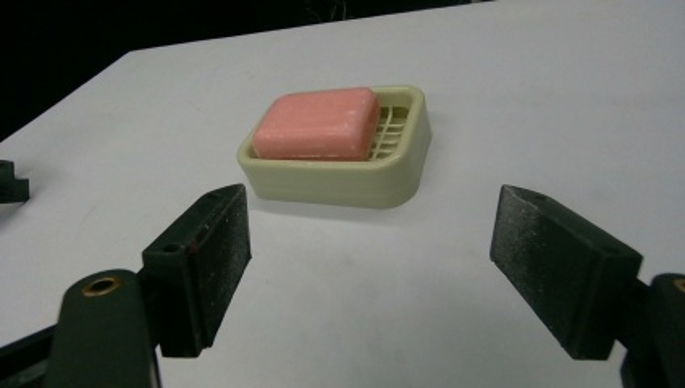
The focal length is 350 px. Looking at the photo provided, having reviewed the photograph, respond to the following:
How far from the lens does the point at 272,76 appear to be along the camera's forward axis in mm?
389

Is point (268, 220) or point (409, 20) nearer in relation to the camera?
point (268, 220)

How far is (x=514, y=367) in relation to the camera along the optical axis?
0.141 metres

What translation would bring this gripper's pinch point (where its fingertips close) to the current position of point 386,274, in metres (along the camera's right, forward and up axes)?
(0.015, 0.072, -0.036)

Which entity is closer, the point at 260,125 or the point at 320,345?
the point at 320,345

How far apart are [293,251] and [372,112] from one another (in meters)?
0.100

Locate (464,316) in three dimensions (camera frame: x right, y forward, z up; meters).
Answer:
(0.056, 0.160, -0.056)

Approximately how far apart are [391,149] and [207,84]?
298 millimetres

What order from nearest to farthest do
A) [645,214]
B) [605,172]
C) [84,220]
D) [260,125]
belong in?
[645,214], [605,172], [260,125], [84,220]

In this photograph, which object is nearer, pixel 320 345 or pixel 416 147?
pixel 320 345

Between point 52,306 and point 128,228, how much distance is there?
6.9cm

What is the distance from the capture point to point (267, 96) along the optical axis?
14.19 inches

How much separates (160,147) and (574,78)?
1.193 feet

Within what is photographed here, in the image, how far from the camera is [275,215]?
23.8 cm

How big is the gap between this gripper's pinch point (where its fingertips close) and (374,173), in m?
0.087

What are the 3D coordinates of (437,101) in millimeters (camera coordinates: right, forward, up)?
(74, 273, 72)

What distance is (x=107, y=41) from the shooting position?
77.4 cm

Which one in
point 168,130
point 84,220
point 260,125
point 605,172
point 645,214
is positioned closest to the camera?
point 645,214

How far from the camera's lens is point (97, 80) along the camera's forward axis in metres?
0.577

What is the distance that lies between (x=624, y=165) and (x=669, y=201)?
0.091 feet

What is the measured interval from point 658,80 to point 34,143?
0.657 m

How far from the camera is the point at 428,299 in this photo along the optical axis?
0.555 ft

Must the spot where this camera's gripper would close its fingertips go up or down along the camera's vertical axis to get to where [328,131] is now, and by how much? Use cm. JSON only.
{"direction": "up", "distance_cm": 4.3}

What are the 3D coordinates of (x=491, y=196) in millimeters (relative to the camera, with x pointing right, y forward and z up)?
(85, 199, -2)

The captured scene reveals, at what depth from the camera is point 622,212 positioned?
17.1 centimetres

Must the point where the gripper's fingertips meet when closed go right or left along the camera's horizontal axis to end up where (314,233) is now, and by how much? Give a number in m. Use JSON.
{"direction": "left", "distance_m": 0.026}

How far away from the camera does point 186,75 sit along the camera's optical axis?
46.9 cm
